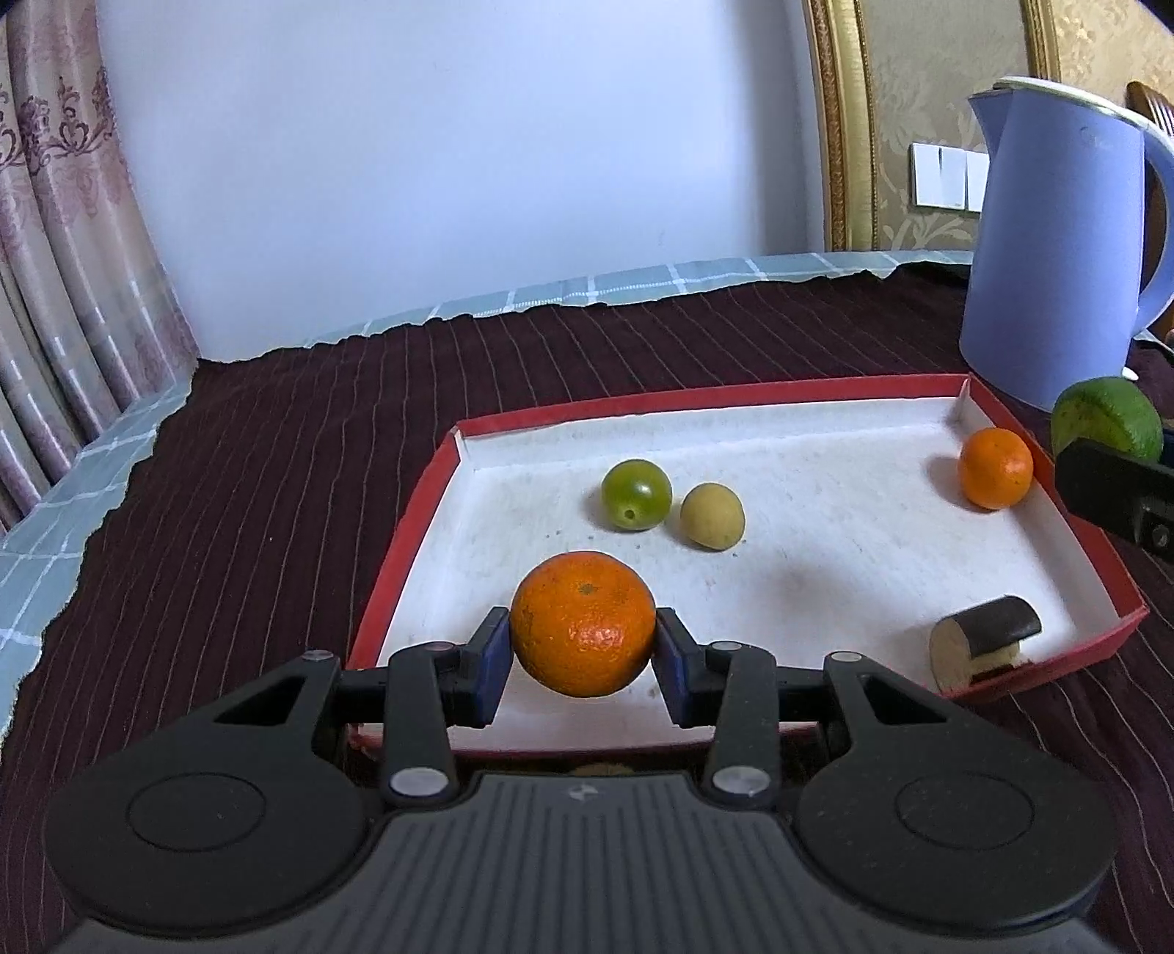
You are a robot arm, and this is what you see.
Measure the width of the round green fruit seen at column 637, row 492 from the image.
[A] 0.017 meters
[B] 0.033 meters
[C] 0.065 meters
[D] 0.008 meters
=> B
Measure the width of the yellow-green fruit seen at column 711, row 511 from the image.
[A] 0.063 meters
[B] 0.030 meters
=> B
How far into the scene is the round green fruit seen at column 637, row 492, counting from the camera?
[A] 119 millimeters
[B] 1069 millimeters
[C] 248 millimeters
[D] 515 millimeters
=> C
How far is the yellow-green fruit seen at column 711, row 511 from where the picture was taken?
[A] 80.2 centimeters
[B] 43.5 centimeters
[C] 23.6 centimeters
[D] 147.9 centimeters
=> C
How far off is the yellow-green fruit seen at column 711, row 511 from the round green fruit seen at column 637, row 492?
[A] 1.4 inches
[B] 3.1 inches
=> A
